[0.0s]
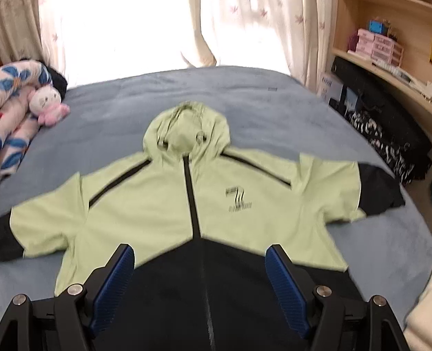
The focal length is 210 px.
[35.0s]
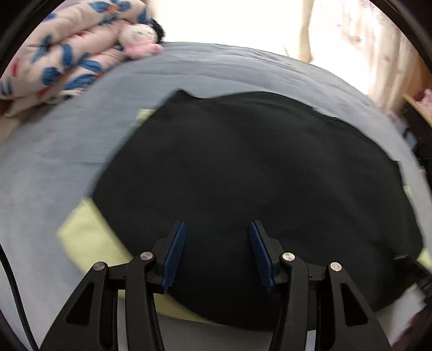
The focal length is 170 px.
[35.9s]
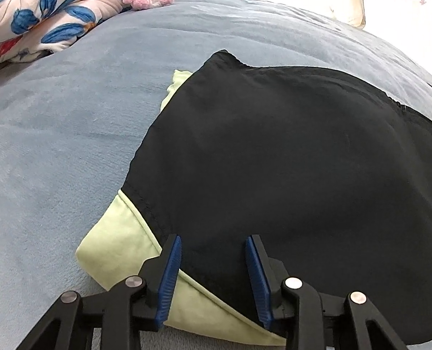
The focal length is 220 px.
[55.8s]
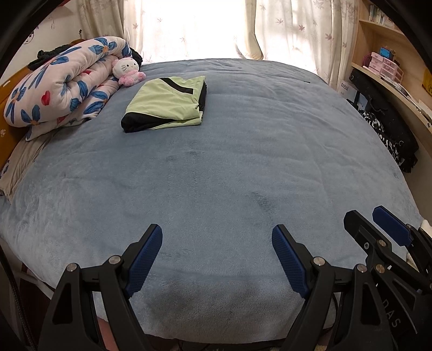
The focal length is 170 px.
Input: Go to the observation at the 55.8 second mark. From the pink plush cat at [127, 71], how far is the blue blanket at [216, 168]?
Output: 817 mm
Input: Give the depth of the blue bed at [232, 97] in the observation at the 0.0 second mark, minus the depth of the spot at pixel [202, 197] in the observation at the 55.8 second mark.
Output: 544 mm
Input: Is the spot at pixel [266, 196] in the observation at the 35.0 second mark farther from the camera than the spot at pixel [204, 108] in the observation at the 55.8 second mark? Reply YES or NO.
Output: NO
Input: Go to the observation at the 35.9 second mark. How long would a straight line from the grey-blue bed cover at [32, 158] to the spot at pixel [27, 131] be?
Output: 59 mm
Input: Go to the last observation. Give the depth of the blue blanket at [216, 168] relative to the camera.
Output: 357 mm
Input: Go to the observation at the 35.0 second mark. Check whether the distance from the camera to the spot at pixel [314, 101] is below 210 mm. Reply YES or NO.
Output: NO
